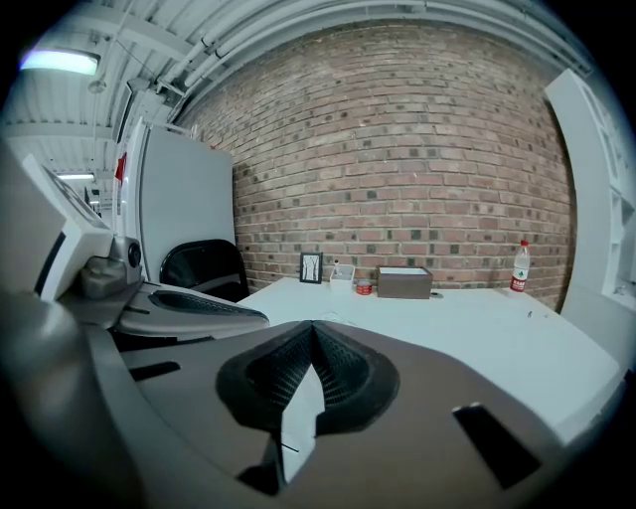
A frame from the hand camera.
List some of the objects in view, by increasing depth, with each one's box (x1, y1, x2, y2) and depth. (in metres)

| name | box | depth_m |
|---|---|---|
| brown box | [378, 266, 433, 299] | 0.489 |
| red tin can | [356, 280, 372, 295] | 0.549 |
| white container | [330, 264, 355, 293] | 0.625 |
| black chair | [160, 240, 249, 302] | 0.634 |
| black picture frame | [299, 253, 323, 284] | 0.714 |

